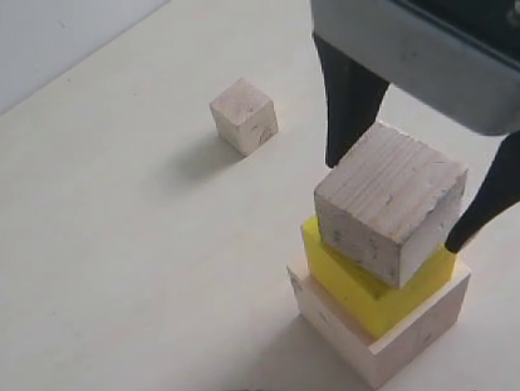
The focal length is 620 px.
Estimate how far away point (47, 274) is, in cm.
52.7
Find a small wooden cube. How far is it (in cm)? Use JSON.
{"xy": [244, 116], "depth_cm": 51.0}
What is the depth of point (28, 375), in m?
0.49
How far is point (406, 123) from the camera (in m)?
0.53
